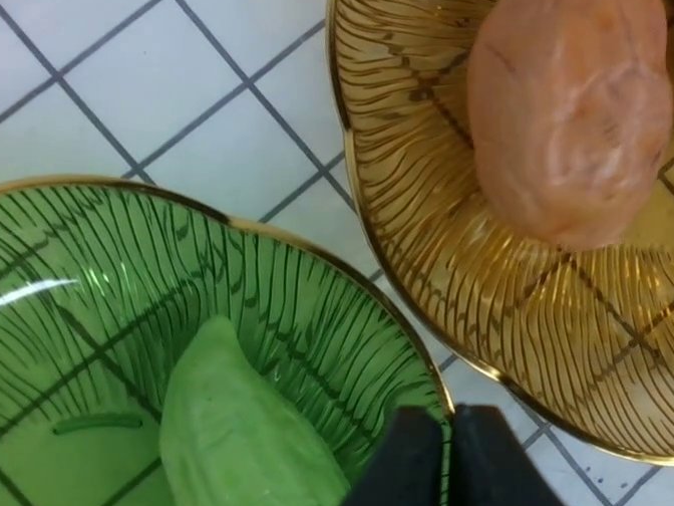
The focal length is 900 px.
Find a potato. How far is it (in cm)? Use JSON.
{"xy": [570, 101], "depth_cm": 27.1}
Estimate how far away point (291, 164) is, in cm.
31.6
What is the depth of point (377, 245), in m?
0.278
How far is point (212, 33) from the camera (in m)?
0.315
